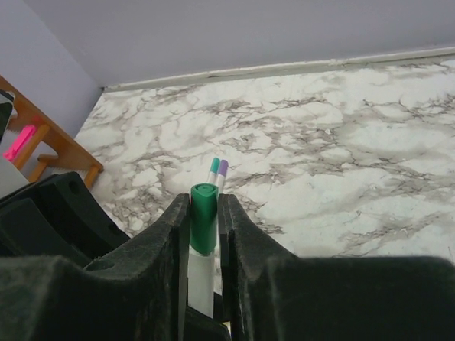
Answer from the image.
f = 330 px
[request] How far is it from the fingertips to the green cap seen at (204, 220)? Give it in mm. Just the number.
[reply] 11
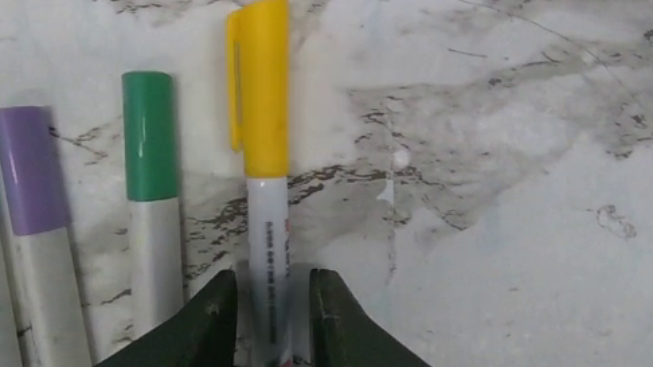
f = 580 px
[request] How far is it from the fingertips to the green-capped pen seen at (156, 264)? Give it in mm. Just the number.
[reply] 30
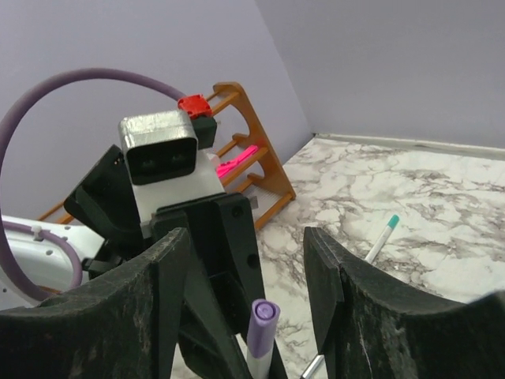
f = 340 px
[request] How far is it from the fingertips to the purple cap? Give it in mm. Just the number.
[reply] 37
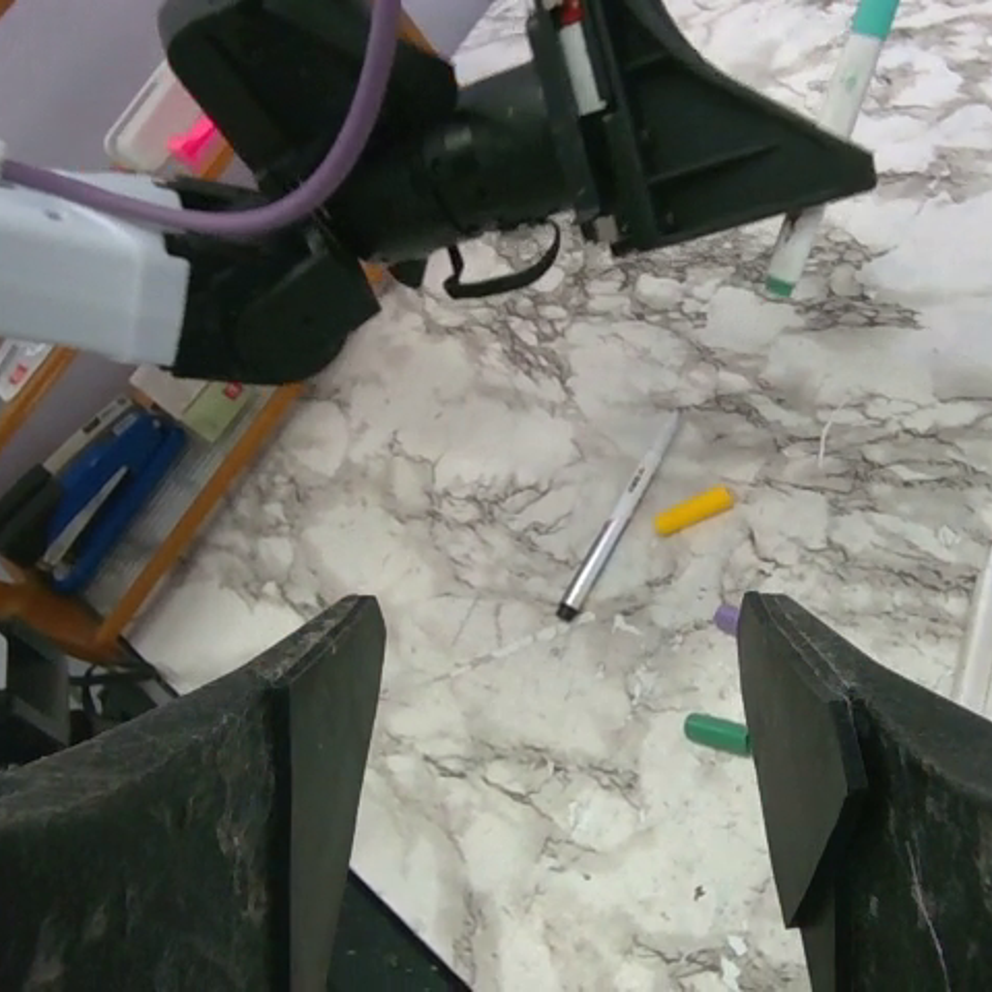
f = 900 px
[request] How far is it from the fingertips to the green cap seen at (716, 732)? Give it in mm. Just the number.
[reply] 258
